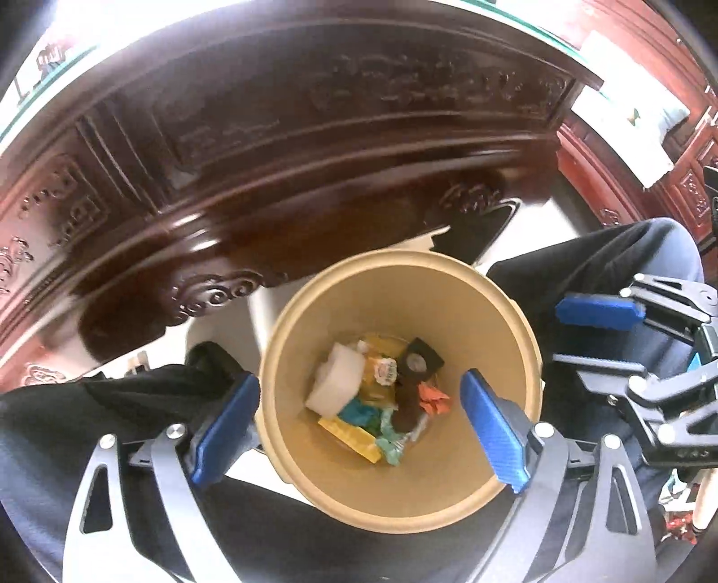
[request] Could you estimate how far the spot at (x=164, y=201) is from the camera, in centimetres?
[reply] 14.6 cm.
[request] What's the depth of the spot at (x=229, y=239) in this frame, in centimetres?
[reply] 19.9 cm.
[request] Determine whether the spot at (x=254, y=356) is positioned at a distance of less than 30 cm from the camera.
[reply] No.
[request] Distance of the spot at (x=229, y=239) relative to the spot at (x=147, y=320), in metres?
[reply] 0.123 m.
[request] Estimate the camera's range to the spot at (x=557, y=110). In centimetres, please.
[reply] 21.6 cm.
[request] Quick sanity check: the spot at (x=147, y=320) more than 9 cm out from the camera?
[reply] Yes.
